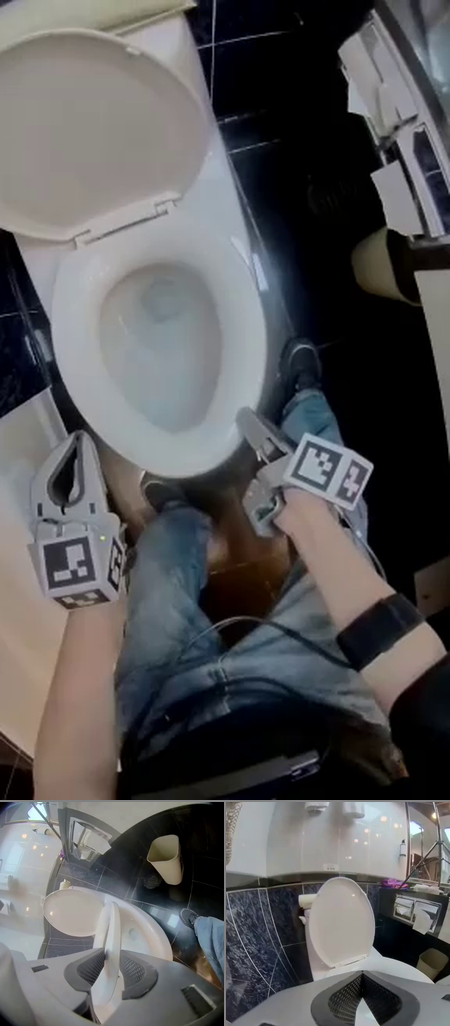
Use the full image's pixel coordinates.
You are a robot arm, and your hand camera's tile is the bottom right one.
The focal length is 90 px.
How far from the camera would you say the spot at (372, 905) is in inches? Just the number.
29.3

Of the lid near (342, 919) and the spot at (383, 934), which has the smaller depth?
lid near (342, 919)

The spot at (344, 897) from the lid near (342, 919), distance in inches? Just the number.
4.2

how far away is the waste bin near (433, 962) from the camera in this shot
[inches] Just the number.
18.3

